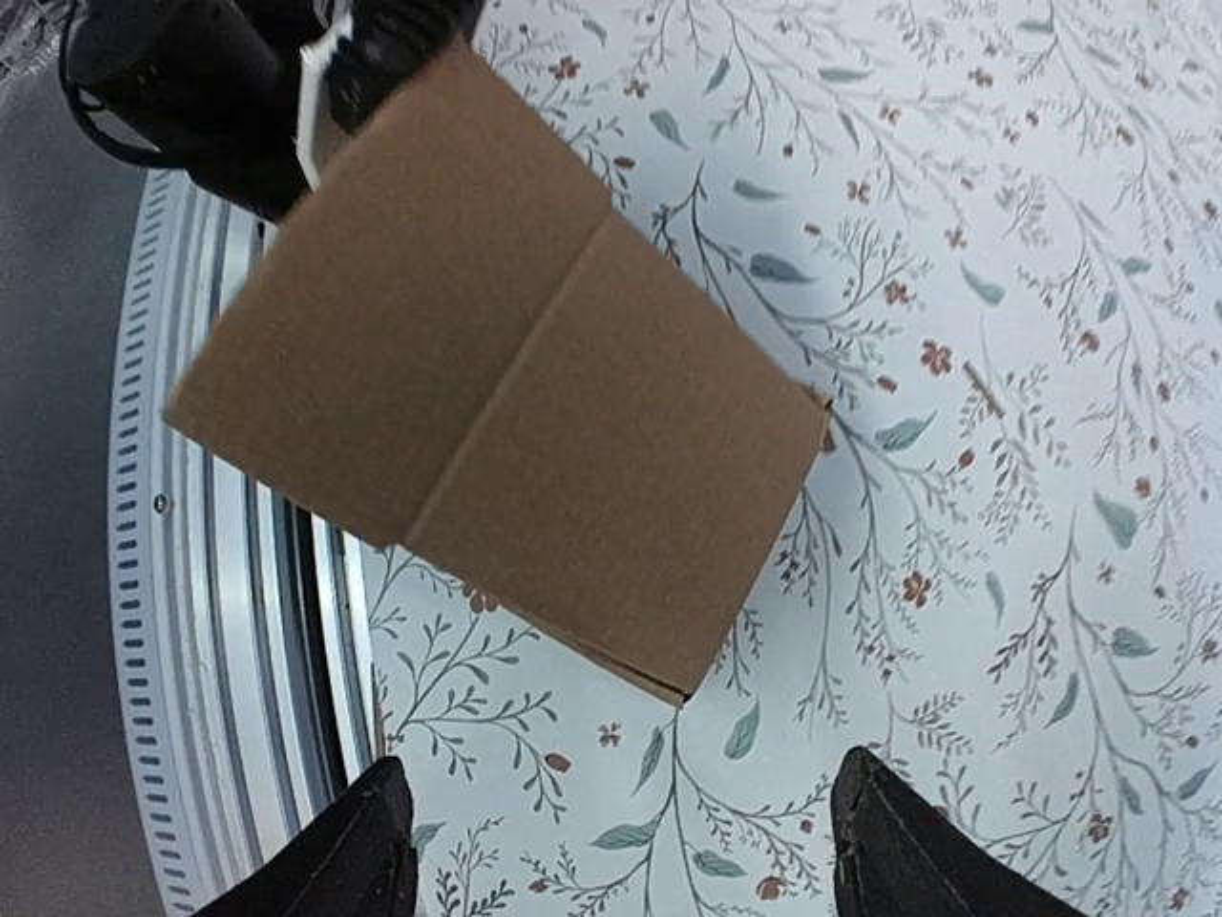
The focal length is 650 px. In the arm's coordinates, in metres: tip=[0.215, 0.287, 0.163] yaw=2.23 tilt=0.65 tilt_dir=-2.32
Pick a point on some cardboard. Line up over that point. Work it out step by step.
Cardboard: pixel (461, 362)
Spot straight below the gripper: (659, 693)
Error right in the picture ≈ -0.037 m
Error up in the picture ≈ 0.082 m
Picture right, in the arm's axes = (cos(yaw), sin(yaw)) = (cos(2.23), sin(2.23)) = (-0.612, 0.790)
Picture up, in the arm's axes = (-sin(yaw), cos(yaw)) = (-0.790, -0.612)
Move = error right · picture right + error up · picture up = -0.037 · (-0.612, 0.790) + 0.082 · (-0.790, -0.612) = (-0.042, -0.079) m
Target = tip + move = (0.215, 0.287) + (-0.042, -0.079) = (0.173, 0.208) m
Length of the move = √((-0.042)² + (-0.079)²) = 0.089 m
Lined up to begin with (within 0.02 m)? 0.089 ≥ 0.02, so no
